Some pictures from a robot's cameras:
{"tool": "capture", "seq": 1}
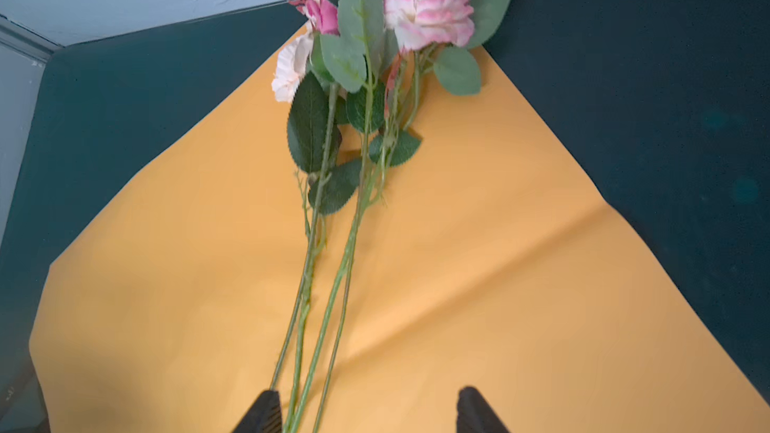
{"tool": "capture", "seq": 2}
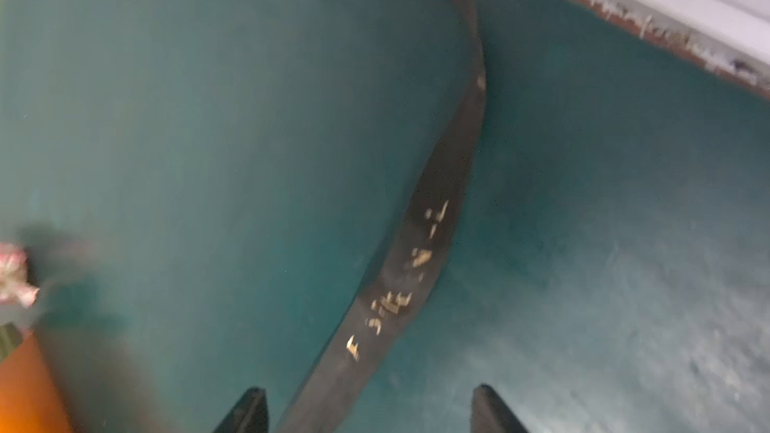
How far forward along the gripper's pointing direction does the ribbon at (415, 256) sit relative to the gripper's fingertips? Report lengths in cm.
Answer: Approximately 7.0 centimeters.
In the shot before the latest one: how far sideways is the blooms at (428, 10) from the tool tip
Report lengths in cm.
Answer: 4.8 centimeters right.
